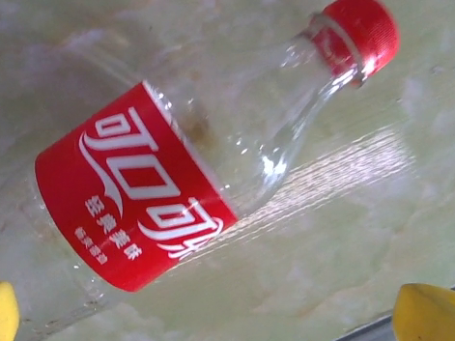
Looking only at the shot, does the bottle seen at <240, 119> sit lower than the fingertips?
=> No.
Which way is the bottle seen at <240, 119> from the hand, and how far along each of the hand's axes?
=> Move 1.5 cm to the right, 0.4 cm up and 9.2 cm forward.
